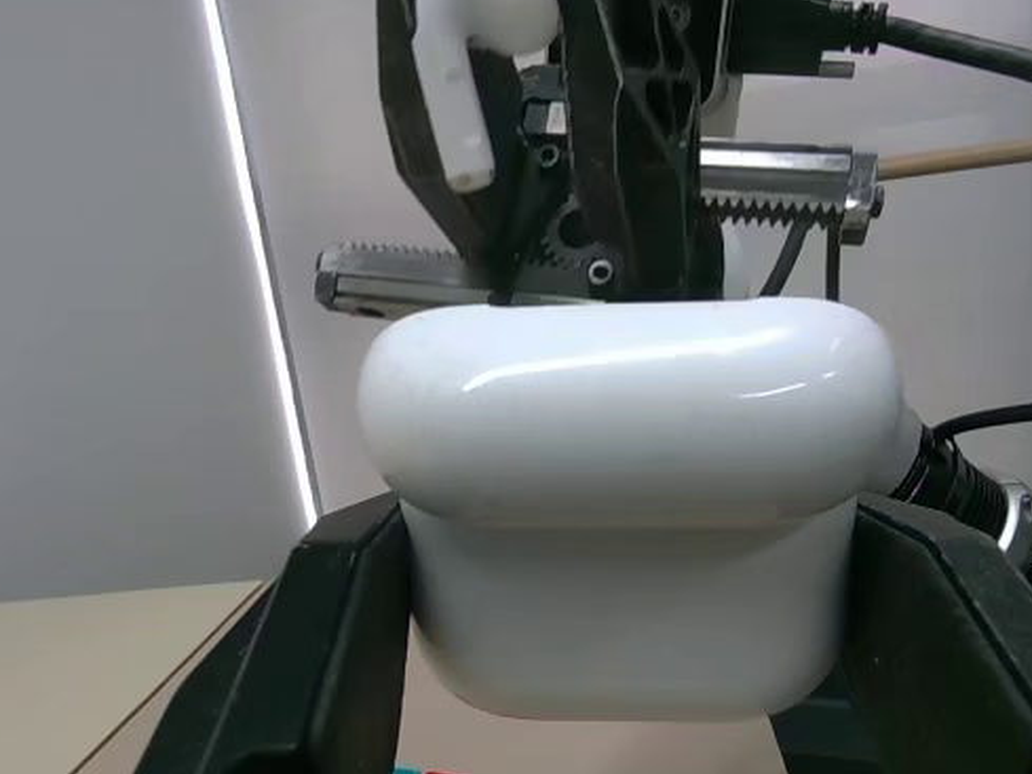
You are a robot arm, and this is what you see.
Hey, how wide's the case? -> roughly 5 centimeters
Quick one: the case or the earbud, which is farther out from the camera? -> The earbud is the more distant one.
